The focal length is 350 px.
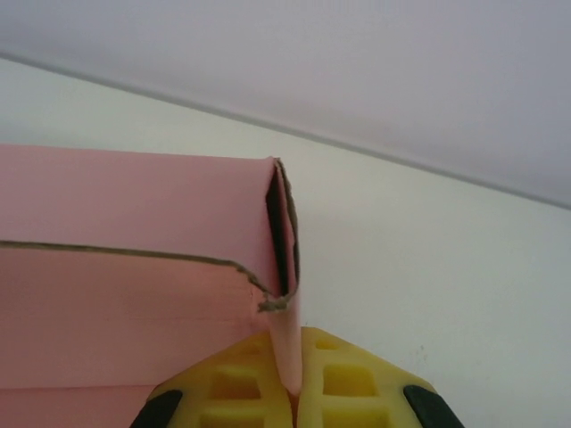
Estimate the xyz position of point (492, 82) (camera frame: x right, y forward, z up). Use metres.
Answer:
(0.243, 0.409, 0.156)

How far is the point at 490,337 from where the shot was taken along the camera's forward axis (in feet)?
1.123

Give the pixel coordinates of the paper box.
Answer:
(125, 224)

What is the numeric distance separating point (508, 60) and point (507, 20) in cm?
4.5

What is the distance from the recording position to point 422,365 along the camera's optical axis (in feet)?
1.013

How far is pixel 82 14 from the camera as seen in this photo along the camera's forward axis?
0.421 meters

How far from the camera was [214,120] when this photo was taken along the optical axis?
0.473 meters

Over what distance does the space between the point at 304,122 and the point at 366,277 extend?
24.0cm

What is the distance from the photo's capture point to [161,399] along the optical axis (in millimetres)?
62

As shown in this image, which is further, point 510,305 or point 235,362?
point 510,305

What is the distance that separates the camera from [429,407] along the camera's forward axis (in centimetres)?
5.8

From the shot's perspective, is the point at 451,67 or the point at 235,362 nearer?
the point at 235,362

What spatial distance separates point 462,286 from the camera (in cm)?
37.7

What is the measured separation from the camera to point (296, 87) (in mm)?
452

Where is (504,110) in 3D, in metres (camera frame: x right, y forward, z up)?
(0.270, 0.430, 0.129)

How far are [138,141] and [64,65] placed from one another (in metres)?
0.181

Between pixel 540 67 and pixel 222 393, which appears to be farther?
pixel 540 67

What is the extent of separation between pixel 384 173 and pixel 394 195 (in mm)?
41
